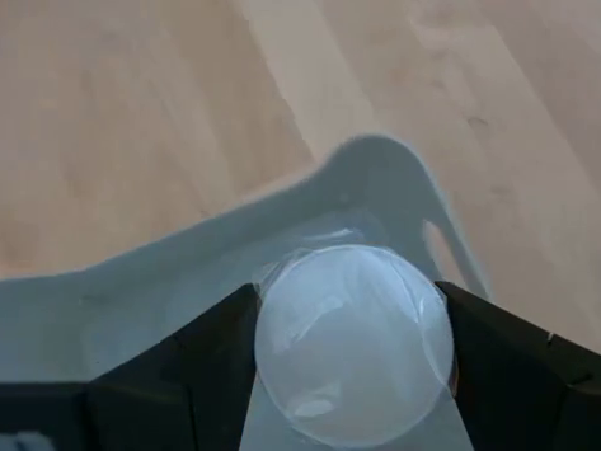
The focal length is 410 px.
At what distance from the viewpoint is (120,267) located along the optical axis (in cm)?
18.9

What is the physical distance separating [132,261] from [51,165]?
0.111 metres

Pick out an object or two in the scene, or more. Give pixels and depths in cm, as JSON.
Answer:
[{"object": "close white cap", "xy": [355, 341], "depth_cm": 9.5}]

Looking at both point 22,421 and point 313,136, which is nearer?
point 22,421

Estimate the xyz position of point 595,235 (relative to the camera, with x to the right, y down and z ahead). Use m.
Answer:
(0.163, 0.006, 0.224)

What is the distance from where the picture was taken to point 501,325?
0.253 ft

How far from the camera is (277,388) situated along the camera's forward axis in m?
0.095

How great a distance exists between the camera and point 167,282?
0.228 metres

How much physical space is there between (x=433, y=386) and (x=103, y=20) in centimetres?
29.4

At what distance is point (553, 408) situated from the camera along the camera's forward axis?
60mm

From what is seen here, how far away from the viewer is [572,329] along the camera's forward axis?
21.4 cm

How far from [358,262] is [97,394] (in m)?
0.070

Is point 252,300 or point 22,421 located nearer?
point 22,421

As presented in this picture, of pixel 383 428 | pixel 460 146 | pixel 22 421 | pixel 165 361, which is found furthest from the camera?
pixel 460 146

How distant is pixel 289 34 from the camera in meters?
0.260

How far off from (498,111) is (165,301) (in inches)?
8.74

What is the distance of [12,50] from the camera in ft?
0.881

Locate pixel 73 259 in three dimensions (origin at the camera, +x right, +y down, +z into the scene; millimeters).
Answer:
(-131, 20, 236)
